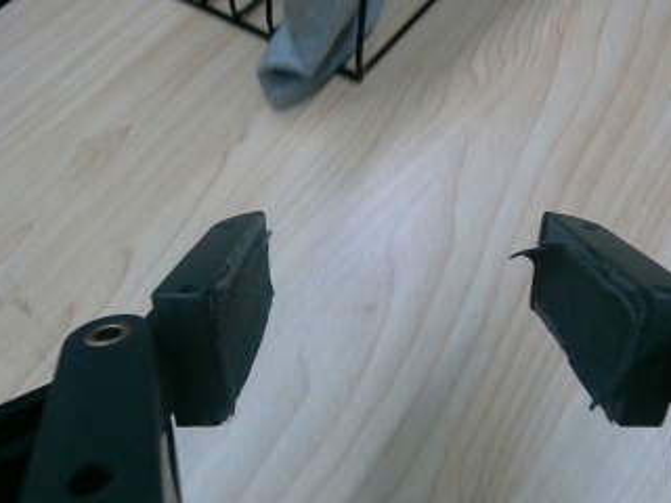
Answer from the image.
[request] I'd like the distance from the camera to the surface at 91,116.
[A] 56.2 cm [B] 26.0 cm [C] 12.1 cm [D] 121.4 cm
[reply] [B]
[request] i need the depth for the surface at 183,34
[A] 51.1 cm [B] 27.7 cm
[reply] [B]
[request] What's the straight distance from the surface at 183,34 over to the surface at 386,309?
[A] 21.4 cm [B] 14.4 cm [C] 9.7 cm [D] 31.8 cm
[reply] [A]
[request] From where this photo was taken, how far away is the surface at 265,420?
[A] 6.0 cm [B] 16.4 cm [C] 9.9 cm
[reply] [B]
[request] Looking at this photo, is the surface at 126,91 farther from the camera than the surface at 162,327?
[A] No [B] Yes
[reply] [B]
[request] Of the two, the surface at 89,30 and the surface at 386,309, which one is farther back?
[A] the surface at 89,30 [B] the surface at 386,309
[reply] [A]
